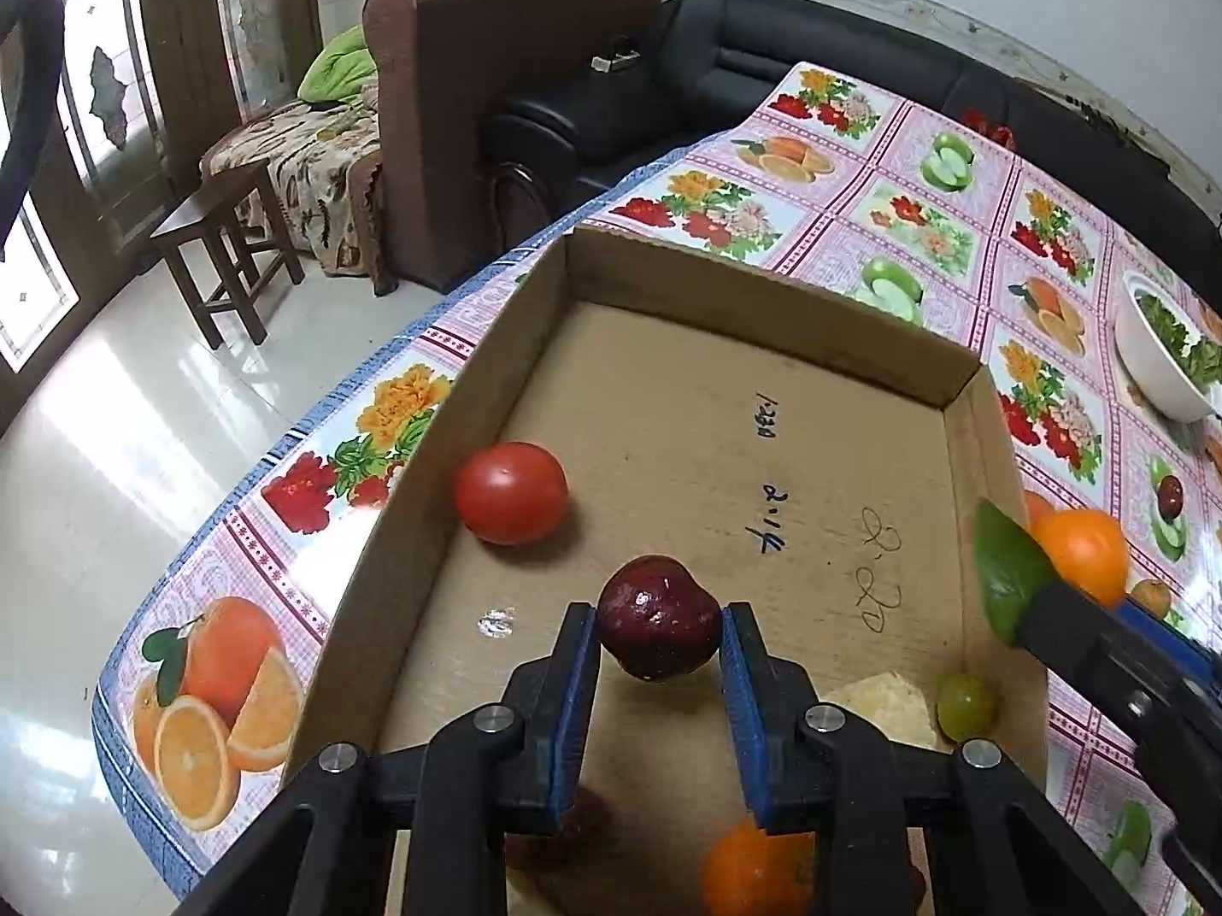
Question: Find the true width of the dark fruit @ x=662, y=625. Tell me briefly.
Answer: Maybe 29 mm.

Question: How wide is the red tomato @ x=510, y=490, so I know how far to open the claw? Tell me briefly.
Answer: Just about 35 mm.

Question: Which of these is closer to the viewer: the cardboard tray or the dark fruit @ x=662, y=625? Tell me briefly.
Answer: The dark fruit, I think.

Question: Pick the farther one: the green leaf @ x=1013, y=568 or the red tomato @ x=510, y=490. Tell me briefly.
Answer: the red tomato

